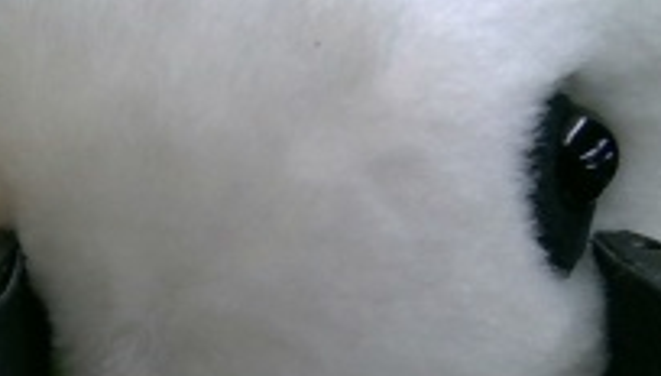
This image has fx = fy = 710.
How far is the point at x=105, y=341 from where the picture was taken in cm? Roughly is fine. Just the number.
8
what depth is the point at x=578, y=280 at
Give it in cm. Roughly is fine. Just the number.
9
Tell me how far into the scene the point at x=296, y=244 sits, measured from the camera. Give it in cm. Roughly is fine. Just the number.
8
